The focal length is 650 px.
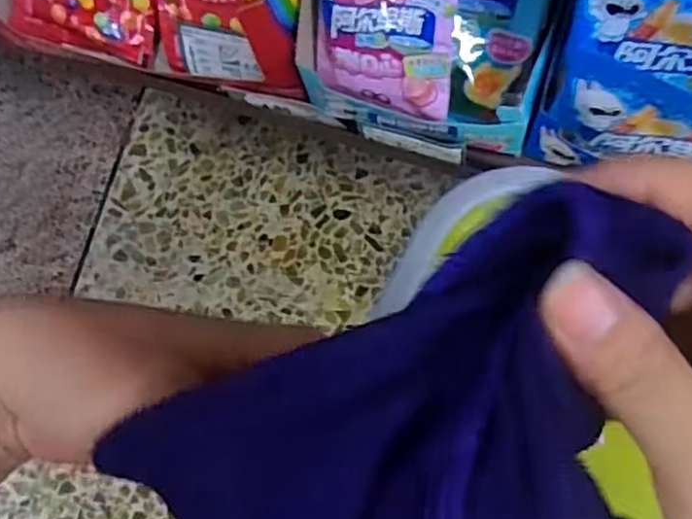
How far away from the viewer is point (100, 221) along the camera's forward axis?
58.1 centimetres

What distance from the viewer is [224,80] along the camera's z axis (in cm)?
40.7

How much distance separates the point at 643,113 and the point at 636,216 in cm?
19.2

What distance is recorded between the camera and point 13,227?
1.934ft

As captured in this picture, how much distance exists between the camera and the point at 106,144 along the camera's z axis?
596 mm

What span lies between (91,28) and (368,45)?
171 mm

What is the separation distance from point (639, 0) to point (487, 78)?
0.355ft

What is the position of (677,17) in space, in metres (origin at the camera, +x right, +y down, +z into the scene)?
(0.142, -0.101, 0.272)

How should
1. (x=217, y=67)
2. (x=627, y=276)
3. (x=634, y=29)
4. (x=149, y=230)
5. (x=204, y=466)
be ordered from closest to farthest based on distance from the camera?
(x=627, y=276) → (x=204, y=466) → (x=634, y=29) → (x=217, y=67) → (x=149, y=230)

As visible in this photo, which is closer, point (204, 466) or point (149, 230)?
point (204, 466)

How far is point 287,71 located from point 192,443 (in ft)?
0.88

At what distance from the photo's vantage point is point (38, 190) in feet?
1.95

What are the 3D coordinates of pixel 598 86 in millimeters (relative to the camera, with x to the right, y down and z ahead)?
(109, -72, 276)

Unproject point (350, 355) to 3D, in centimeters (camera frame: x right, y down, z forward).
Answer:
(0.2, 2.1, 14.0)

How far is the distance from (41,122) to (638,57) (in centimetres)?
49.1

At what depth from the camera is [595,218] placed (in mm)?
116

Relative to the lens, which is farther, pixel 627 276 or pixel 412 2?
pixel 412 2

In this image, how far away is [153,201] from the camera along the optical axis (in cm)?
58.0

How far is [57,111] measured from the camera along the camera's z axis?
610 mm

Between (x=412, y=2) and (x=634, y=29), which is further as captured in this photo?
(x=412, y=2)

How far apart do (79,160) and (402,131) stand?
328mm

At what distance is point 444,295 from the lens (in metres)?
0.14

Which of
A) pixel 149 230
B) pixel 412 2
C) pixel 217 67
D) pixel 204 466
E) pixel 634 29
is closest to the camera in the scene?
pixel 204 466
